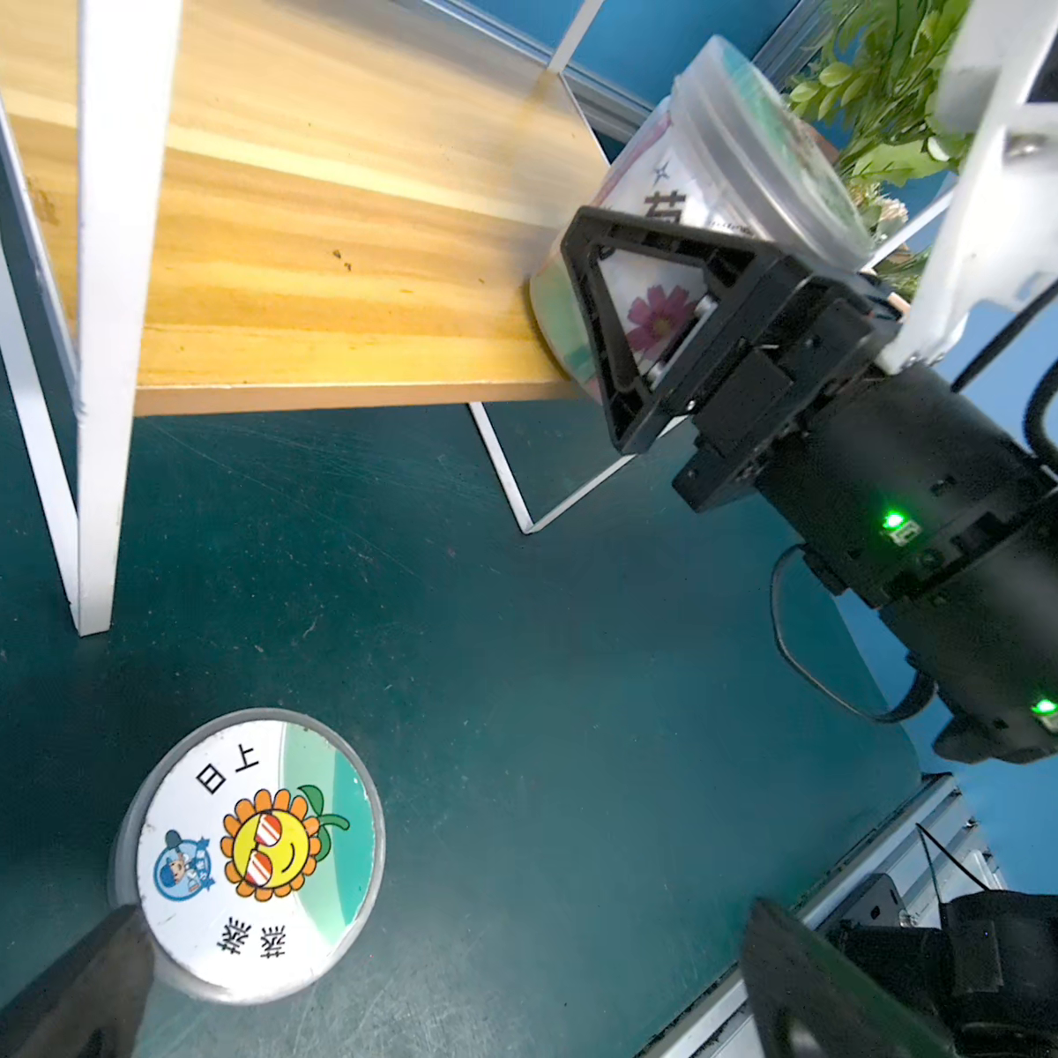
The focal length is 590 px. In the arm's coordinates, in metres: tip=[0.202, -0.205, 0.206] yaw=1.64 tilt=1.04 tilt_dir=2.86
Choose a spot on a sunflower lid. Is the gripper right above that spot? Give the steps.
Sunflower lid: pixel (249, 839)
Spot straight below the gripper: (268, 895)
Gap right in the picture: about -0.008 m
Gap up in the picture: about 0.015 m
Picture right, in the arm's axes = (cos(yaw), sin(yaw)) = (cos(1.64), sin(1.64)) = (-0.069, 0.998)
Picture up, in the arm's axes = (-sin(yaw), cos(yaw)) = (-0.998, -0.069)
Move = gap right * picture right + gap up * picture up = -0.008 * (-0.069, 0.998) + 0.015 * (-0.998, -0.069) = (-0.014, -0.009) m
New position = tip + move = (0.202, -0.205) + (-0.014, -0.009) = (0.188, -0.214) m
Length of the move = sqrt((-0.014)^2 + (-0.009)^2) = 0.017 m
Lined up (within 0.02 m)? 0.017 < 0.02, so yes
